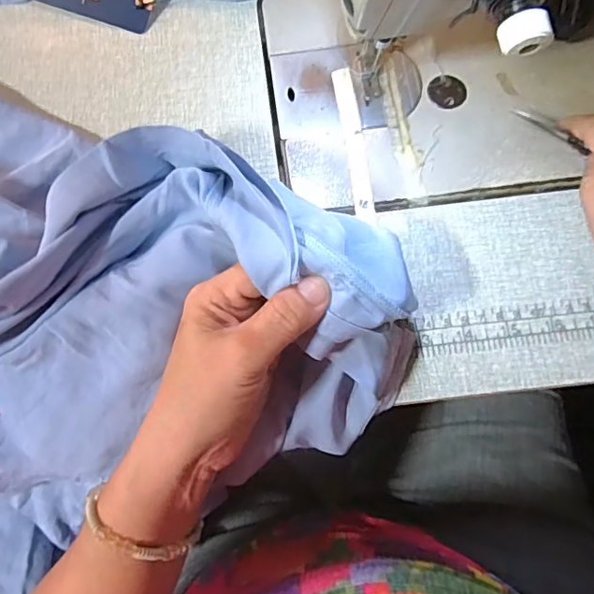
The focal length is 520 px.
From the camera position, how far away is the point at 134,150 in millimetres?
277

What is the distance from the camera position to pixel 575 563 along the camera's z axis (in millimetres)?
452

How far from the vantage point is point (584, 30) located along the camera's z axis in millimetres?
342

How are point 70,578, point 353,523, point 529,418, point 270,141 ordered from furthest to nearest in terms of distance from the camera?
point 529,418
point 353,523
point 270,141
point 70,578

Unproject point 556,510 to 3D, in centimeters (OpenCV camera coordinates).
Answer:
(20.0, 16.2, 46.0)

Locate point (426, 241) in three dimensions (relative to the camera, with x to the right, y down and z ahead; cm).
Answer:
(7.6, -3.6, 32.3)

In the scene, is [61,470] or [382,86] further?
[382,86]

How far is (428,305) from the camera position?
319 millimetres

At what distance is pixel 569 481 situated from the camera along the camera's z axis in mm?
474

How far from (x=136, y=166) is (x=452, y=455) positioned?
355 millimetres

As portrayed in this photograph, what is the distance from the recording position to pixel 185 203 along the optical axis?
290 mm

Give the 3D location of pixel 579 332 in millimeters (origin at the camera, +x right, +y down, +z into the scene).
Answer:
(159, 16, 320)

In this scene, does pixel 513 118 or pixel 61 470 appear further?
pixel 513 118

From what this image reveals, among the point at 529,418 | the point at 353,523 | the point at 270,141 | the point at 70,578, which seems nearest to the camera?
the point at 70,578

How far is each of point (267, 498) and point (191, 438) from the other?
26.7cm

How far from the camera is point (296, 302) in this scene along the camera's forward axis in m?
0.246

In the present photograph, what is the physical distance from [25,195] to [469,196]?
27.1 cm

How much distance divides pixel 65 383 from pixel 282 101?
8.60 inches

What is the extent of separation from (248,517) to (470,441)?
0.653ft

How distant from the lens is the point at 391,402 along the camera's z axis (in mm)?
308

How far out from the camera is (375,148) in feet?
1.085

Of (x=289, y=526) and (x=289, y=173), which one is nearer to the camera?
(x=289, y=173)

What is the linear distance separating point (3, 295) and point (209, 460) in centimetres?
12.7
